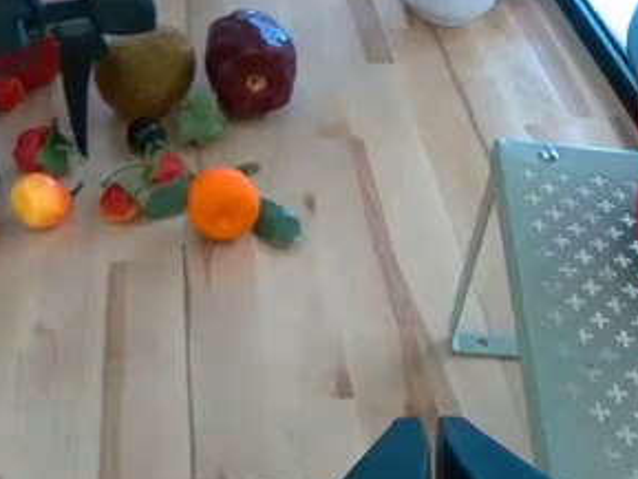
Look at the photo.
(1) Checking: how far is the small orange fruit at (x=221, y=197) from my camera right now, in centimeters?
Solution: 42.3 cm.
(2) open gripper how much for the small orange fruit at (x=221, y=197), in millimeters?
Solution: 42 mm.
